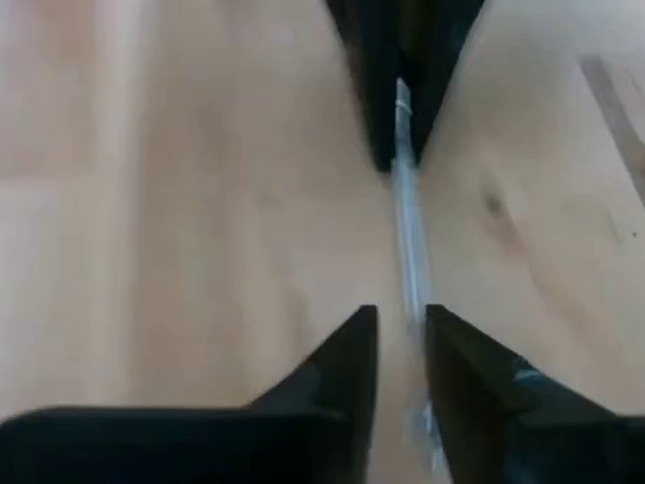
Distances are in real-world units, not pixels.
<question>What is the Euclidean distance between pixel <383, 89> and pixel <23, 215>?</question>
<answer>Estimated: 12.4 cm.</answer>
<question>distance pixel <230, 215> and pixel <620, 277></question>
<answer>It comes to 12.8 cm.</answer>
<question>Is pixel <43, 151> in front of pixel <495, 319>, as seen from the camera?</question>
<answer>no</answer>
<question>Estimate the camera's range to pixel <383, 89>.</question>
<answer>Approximately 12.6 cm.</answer>
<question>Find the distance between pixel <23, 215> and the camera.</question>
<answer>Roughly 15.1 cm.</answer>
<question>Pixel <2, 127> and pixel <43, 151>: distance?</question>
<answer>Looks like 2.0 cm.</answer>
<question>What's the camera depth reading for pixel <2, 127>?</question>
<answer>Close to 16.4 cm.</answer>
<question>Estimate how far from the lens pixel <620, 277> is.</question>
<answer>The depth is 13.1 cm.</answer>
